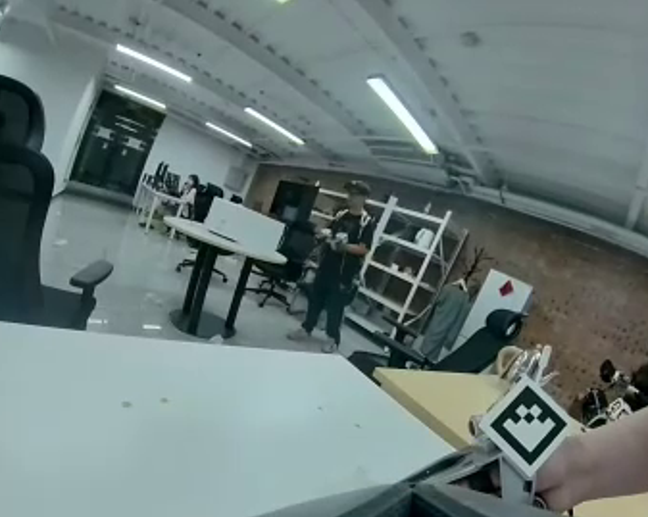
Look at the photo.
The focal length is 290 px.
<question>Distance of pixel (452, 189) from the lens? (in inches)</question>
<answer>roughly 163.2 in</answer>
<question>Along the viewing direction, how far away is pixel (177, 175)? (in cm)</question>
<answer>roughly 554.9 cm</answer>
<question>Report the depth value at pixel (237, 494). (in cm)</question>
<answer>roughly 20.9 cm</answer>
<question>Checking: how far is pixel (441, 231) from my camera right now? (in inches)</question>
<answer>roughly 138.8 in</answer>
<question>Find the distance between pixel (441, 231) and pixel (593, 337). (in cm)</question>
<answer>roughly 225.8 cm</answer>
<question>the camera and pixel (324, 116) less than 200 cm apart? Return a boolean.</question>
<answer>false</answer>
